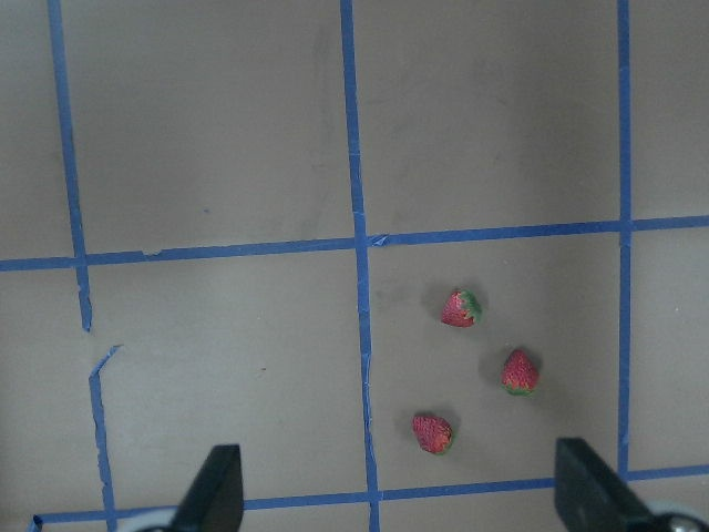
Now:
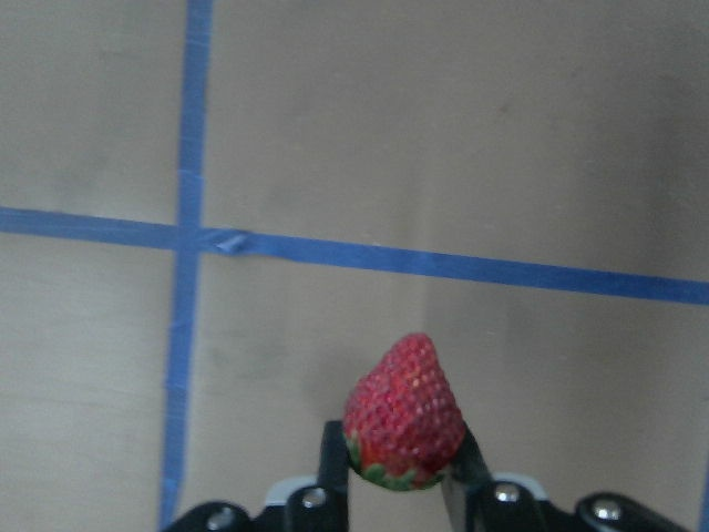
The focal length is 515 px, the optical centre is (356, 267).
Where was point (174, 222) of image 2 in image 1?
[353, 235]
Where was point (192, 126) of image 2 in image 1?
[355, 191]
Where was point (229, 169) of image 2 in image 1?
[375, 207]
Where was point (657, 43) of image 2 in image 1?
[563, 114]
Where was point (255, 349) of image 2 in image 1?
[398, 287]
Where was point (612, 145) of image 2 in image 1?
[549, 165]
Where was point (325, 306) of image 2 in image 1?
[427, 262]
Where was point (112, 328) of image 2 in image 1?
[332, 288]
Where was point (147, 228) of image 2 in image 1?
[342, 240]
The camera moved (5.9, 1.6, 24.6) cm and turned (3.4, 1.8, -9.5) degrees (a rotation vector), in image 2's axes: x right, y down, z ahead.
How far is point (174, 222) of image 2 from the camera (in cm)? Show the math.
In image 1: (353, 235)
Lens distortion: small
With the camera's turn undone = (353, 235) rotated by (-3.4, -1.8, 9.5) degrees = (340, 264)
Disparity in x = 340 - 174 = 166 px
Pixels from centre = 340 - 356 = -16 px
Depth = (focal length * move right - pixels from centre * move ahead) / disparity = (515 * 5.9 - (-16) * 24.6) / 166 = (3038.5 - (-393.6)) / 166 = 3432.1 / 166 = 20.7 cm
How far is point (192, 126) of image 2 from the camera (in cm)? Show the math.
In image 1: (355, 191)
Lens distortion: small
With the camera's turn undone = (355, 191) rotated by (-3.4, -1.8, 9.5) degrees = (349, 221)
Disparity in x = 349 - 192 = 157 px
Pixels from centre = 349 - 356 = -7 px
Depth = (focal length * move right - pixels from centre * move ahead) / disparity = (515 * 5.9 - (-7) * 24.6) / 157 = (3038.5 - (-172.2)) / 157 = 3210.7 / 157 = 20.5 cm
